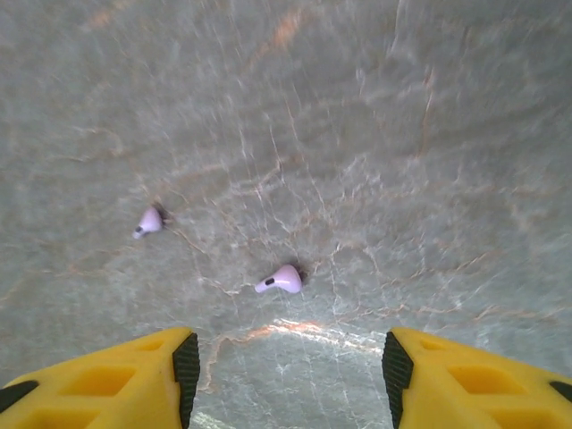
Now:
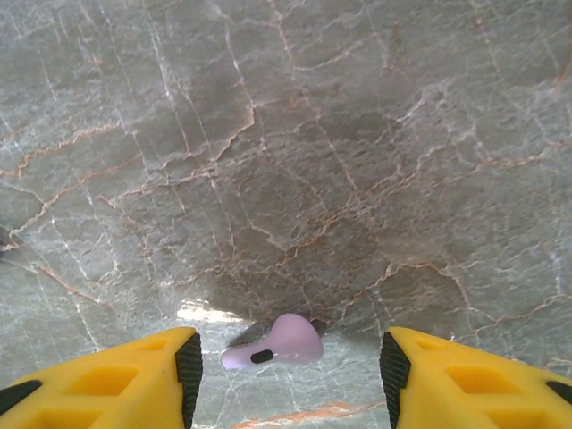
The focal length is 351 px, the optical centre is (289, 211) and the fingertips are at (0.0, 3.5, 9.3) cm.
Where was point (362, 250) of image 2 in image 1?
[325, 236]
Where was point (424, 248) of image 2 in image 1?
[355, 237]
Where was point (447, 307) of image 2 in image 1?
[366, 270]
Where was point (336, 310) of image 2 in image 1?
[312, 267]
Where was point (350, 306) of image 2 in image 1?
[319, 265]
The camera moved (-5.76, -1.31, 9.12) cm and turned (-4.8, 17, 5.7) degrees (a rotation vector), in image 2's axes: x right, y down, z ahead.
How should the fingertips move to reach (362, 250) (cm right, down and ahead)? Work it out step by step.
In image 1: (325, 236)
Lens distortion: small
Without the rotation = (325, 236) rotated by (4.8, -17, -5.7) degrees = (221, 208)
Parallax in x = 221 − 362 = -141 px
Pixels from centre = 221 − 289 = -68 px
Depth = (focal length × move right − pixels from centre × move ahead) / parallax = (351 × (-5.76) − (-68) × 9.12) / (-141) = (-2021.76 − (-620.16)) / (-141) = -1401.6 / (-141) = 9.9 cm
Right of the camera = (x − centre x) × depth / focal length = (362 − 289) × 9.9 / 351 = 2.1 cm
Down from the camera = (y − centre y) × depth / focal length = (250 − 211) × 9.9 / 351 = 1.1 cm
From the fingertips = (right, down, depth) − fingertips = (2.1, 1.1, 9.9) − (0.0, 3.5, 9.3) = (2.1, -2.4, 0.6) cm
Between the fingers? no
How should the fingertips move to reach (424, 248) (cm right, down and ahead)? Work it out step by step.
In image 1: (355, 237)
Lens distortion: small
Without the rotation = (355, 237) rotated by (4.8, -17, -5.7) degrees = (251, 206)
Parallax in x = 251 − 424 = -173 px
Pixels from centre = 251 − 289 = -38 px
Depth = (focal length × move right − pixels from centre × move ahead) / parallax = (351 × (-5.76) − (-38) × 9.12) / (-173) = (-2021.76 − (-346.56)) / (-173) = -1675.2 / (-173) = 9.7 cm
Right of the camera = (x − centre x) × depth / focal length = (424 − 289) × 9.7 / 351 = 3.7 cm
Down from the camera = (y − centre y) × depth / focal length = (248 − 211) × 9.7 / 351 = 1.0 cm
From the fingertips = (right, down, depth) − fingertips = (3.7, 1.0, 9.7) − (0.0, 3.5, 9.3) = (3.7, -2.5, 0.4) cm
Between the fingers? no
